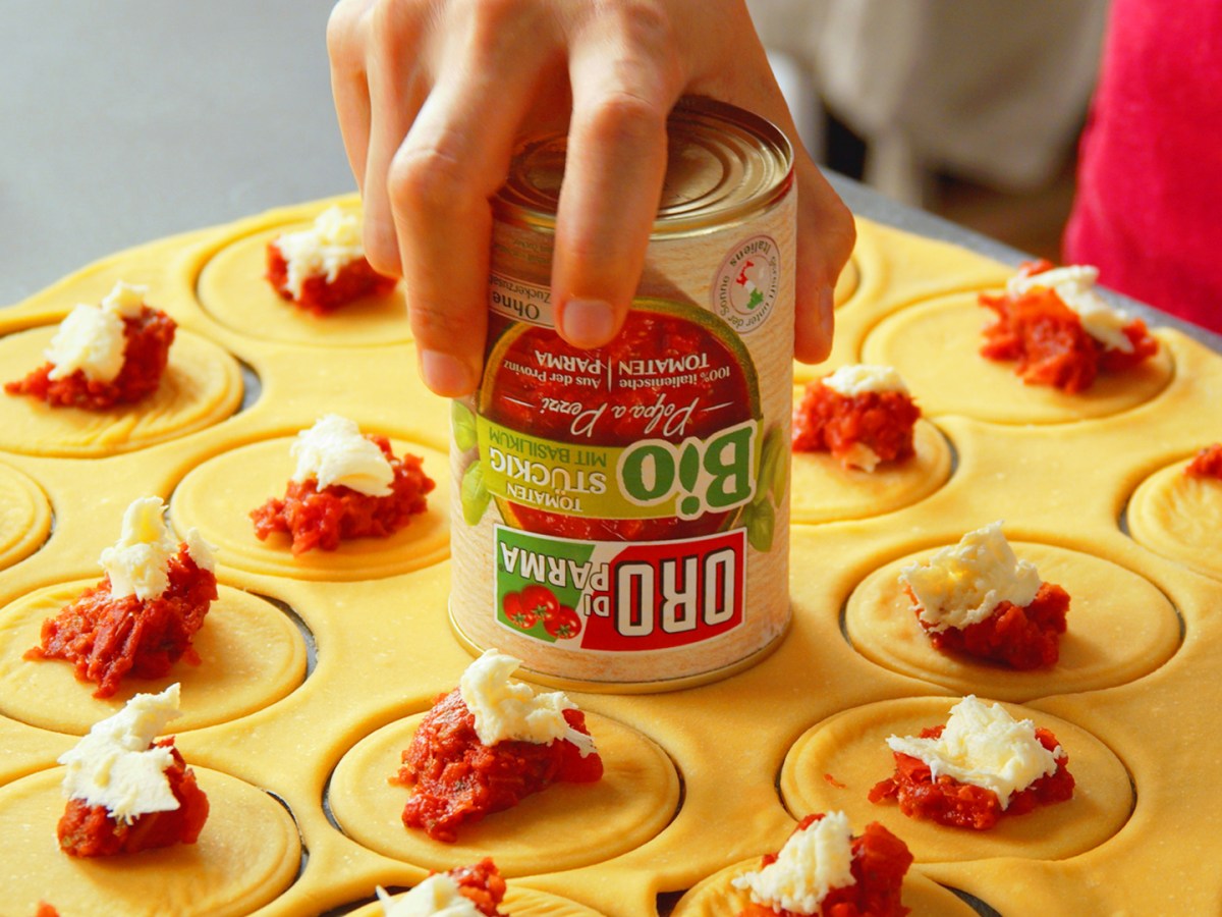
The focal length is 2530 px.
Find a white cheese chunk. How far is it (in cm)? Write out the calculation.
Location: (984, 750)
Opposite edges: (887, 739), (1056, 760)
Apparent size = sqrt((1056 - 887)^2 + (760 - 739)^2) = 170 px
Physical size ≈ 3.9 cm
Distance = focal length * physical size / apparent size = 2530 * 3.9 / 170 = 58.0 cm
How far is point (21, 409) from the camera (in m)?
0.73
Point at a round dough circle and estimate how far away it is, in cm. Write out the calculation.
Location: (869, 760)
Opposite edges: (786, 758), (1128, 812)
Apparent size = sqrt((1128 - 786)^2 + (812 - 758)^2) = 346 px
Physical size ≈ 8.0 cm
Distance = focal length * physical size / apparent size = 2530 * 8.0 / 346 = 58.5 cm
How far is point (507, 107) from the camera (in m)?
0.57
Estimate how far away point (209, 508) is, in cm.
68.5
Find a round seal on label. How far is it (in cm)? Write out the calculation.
Location: (747, 283)
Opposite edges: (733, 328), (763, 236)
Apparent size = sqrt((763 - 733)^2 + (328 - 236)^2) = 97 px
Physical size ≈ 2.2 cm
Distance = focal length * physical size / apparent size = 2530 * 2.2 / 97 = 57.4 cm
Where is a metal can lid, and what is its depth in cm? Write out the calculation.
Location: (696, 170)
Opposite edges: (497, 192), (790, 158)
Apparent size = sqrt((790 - 497)^2 + (192 - 158)^2) = 295 px
Physical size ≈ 6.7 cm
Distance = focal length * physical size / apparent size = 2530 * 6.7 / 295 = 57.5 cm
